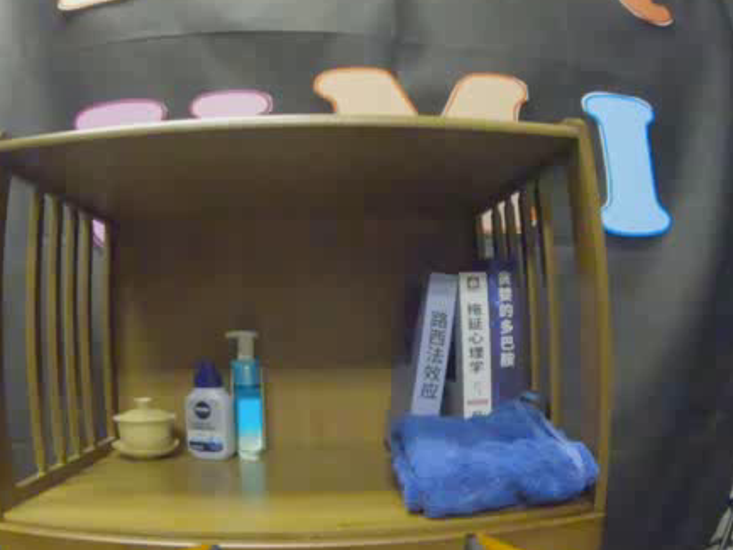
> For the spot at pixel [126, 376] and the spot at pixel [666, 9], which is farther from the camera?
I'd go with the spot at pixel [666, 9].
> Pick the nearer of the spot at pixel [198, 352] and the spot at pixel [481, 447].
The nearer one is the spot at pixel [481, 447].
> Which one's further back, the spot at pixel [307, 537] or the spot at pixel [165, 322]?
It would be the spot at pixel [165, 322].
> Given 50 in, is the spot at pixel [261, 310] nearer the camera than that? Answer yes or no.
yes
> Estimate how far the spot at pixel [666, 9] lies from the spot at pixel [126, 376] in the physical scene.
About 54.5 in.
